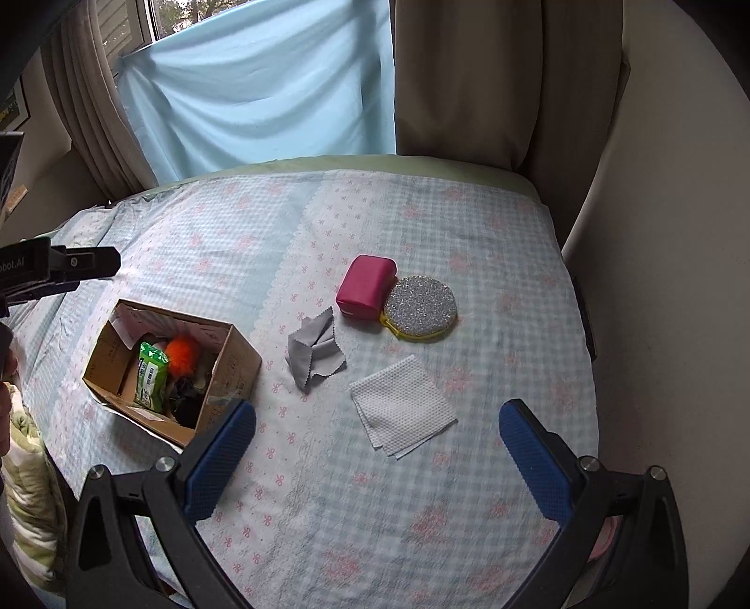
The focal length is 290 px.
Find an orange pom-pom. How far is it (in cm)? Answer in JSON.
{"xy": [183, 350], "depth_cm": 36.8}
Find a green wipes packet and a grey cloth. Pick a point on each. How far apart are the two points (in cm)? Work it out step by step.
Green wipes packet: at (152, 364), depth: about 35.2 cm
Grey cloth: at (316, 354), depth: about 40.7 cm
Gap in the image plane: about 27.0 cm
Depth gap = 40.7 - 35.2 = 5.5 cm
Total distance = sqrt(gap in the image plane^2 + depth gap^2) = sqrt(27.0^2 + 5.5^2) = 27.6 cm
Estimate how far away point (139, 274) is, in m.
0.565
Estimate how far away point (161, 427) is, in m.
0.280
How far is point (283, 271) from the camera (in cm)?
51.0
